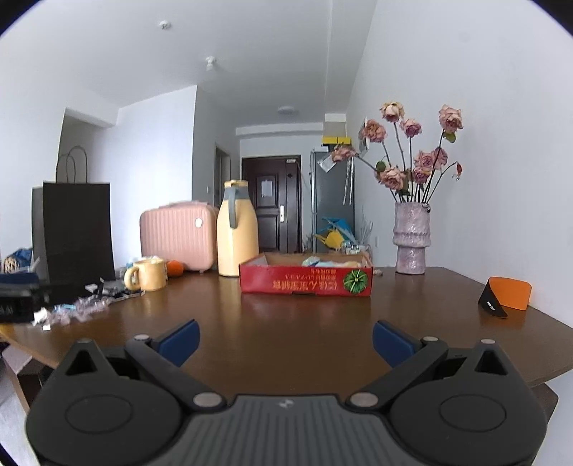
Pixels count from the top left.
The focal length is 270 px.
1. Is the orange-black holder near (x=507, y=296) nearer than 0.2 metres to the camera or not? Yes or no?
no
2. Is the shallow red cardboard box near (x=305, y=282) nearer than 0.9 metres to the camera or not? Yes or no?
yes
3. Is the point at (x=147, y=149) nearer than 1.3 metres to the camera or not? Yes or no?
no
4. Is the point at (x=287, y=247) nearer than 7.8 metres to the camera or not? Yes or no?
yes
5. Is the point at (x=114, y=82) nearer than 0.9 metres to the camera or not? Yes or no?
no
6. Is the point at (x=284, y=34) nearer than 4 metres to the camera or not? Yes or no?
yes
